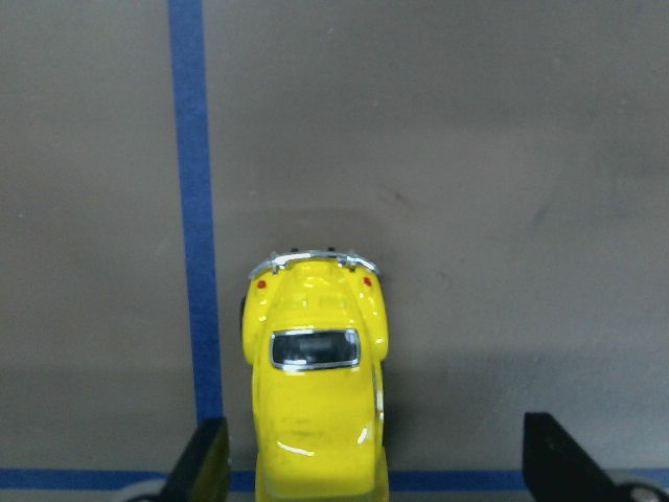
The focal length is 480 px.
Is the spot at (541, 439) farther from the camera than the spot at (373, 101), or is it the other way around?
the spot at (373, 101)
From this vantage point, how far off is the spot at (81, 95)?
about 15.4 centimeters
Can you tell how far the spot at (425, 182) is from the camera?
about 16.4 centimeters
